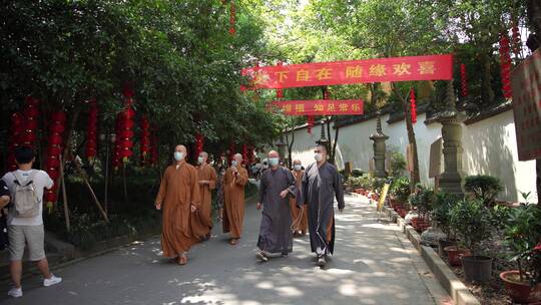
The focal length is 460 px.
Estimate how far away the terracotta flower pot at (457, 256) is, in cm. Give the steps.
Edge pixels: (444, 254), (470, 254)
Real span: about 33.0 cm
Apparent span = 470 - 444 = 26 px
Distance from the camera = focal length * real span / apparent span = 460 * 33.0 / 26 = 583.8 cm
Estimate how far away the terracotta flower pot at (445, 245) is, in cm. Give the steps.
Edge pixels: (438, 245), (456, 245)
Real span: about 24.7 cm
Apparent span = 456 - 438 = 18 px
Distance from the camera = focal length * real span / apparent span = 460 * 24.7 / 18 = 631.2 cm
